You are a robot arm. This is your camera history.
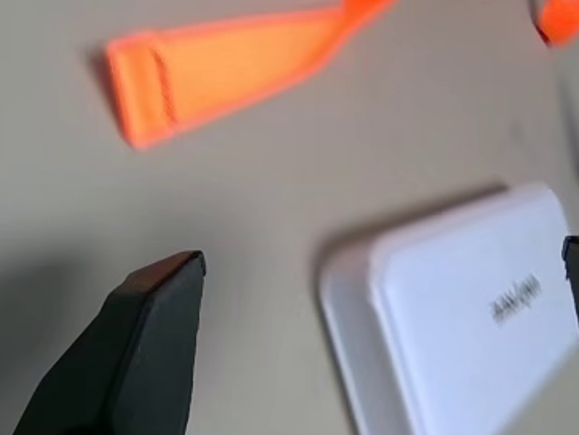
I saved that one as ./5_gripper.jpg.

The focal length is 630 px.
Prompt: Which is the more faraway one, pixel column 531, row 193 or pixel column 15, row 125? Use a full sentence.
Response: Checking pixel column 531, row 193 against pixel column 15, row 125, the farther from the camera turns out to be pixel column 531, row 193.

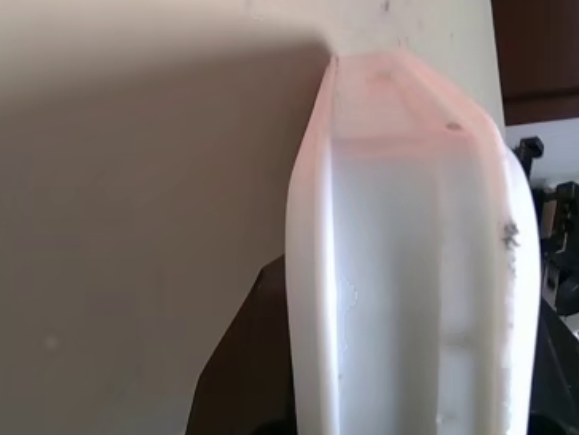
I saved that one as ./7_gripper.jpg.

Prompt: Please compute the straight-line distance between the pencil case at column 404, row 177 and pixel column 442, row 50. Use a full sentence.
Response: Going straight from the pencil case at column 404, row 177 to pixel column 442, row 50 covers 412mm.

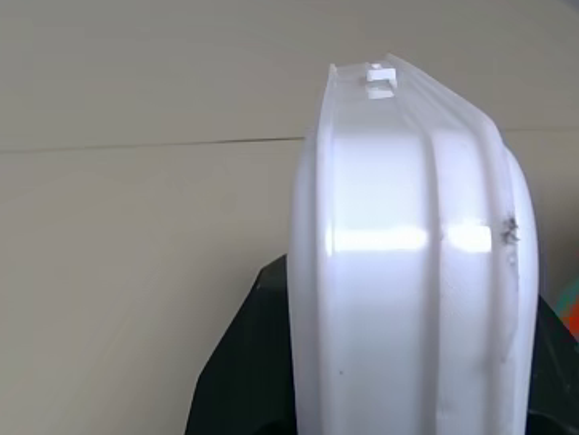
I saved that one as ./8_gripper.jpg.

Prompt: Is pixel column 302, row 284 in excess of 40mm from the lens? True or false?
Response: True.

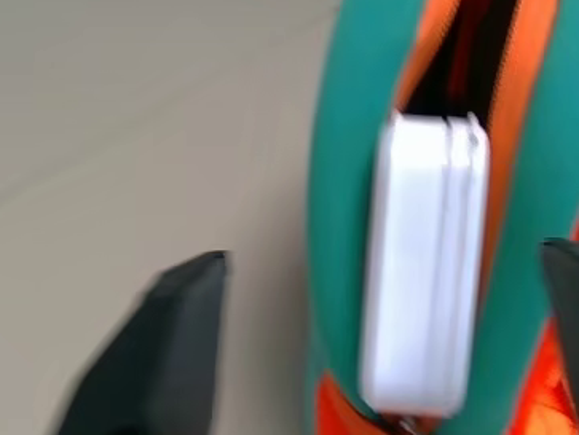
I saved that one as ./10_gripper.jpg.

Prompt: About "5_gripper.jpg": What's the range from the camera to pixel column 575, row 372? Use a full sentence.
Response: Along the camera's viewing axis, pixel column 575, row 372 is 400mm out.

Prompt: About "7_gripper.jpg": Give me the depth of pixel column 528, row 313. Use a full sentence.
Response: The camera is separated from pixel column 528, row 313 by 67mm.

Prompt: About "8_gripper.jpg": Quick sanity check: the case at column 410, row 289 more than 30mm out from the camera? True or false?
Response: True.

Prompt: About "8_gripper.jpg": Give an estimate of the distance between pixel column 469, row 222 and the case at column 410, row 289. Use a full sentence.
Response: The distance of pixel column 469, row 222 from the case at column 410, row 289 is about 10mm.

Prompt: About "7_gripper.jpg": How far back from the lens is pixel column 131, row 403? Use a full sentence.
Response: From the lens, pixel column 131, row 403 is about 139mm away.

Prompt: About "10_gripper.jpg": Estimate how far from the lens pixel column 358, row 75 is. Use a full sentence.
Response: The range from the camera to pixel column 358, row 75 is 184mm.

